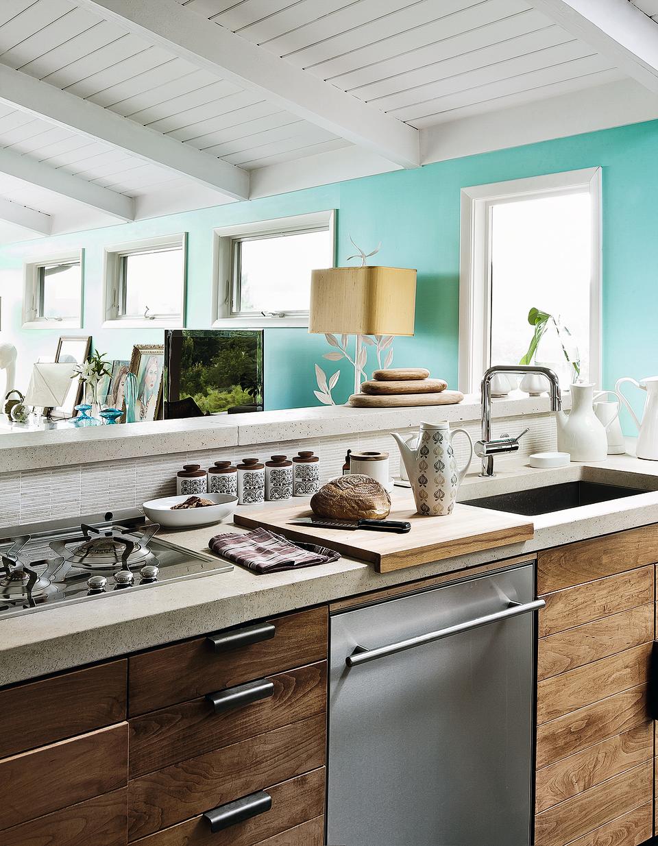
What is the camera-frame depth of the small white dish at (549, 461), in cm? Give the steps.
Edges: (528, 461), (570, 458)
Real size across the view ≈ 12.3 cm
Size in pixels = √((570 - 528)² + (461 - 458)²) = 42 px
Focal length ≈ 790 px
Distance = focal length · real size / size in pixels = 790 · 12.3 / 42 = 231.4 cm
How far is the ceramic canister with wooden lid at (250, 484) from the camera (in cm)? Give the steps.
Edges: (250, 458), (251, 504)
Real size across the view ≈ 10.4 cm
Size in pixels = √((251 - 250)² + (504 - 458)²) = 46 px
Distance = focal length · real size / size in pixels = 790 · 10.4 / 46 = 178.6 cm
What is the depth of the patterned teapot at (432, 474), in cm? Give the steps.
Edges: (432, 423), (432, 516)
Real size across the view ≈ 19.4 cm
Size in pixels = 516 - 423 = 93 px
Distance = focal length · real size / size in pixels = 790 · 19.4 / 93 = 164.8 cm
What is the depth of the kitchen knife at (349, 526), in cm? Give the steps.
Edges: (289, 520), (411, 527)
Real size across the view ≈ 23.3 cm
Size in pixels = √((411 - 289)² + (527 - 520)²) = 122 px
Distance = focal length · real size / size in pixels = 790 · 23.3 / 122 = 150.9 cm
